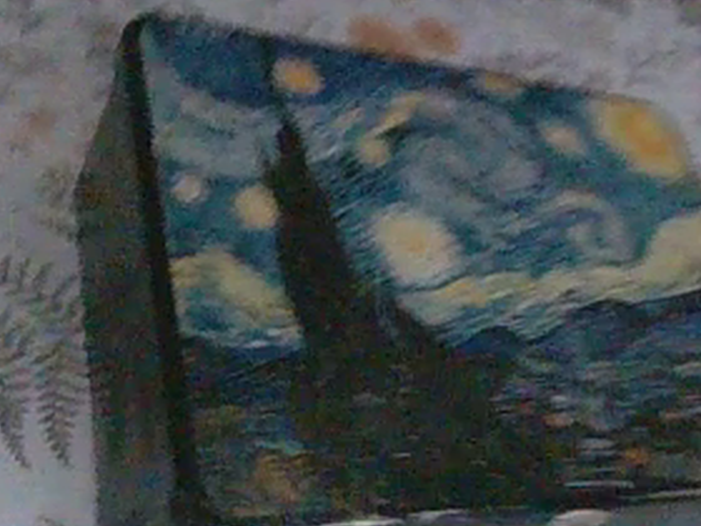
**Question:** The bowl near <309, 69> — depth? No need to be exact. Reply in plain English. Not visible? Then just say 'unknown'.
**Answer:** unknown

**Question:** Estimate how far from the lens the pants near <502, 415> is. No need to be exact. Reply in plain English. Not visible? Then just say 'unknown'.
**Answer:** unknown

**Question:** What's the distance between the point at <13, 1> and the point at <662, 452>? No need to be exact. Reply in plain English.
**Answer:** ~32cm

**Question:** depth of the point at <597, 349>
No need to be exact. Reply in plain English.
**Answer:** 32cm from the camera.

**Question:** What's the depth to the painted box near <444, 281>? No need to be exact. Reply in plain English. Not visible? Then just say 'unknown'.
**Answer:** Looks like 31cm.

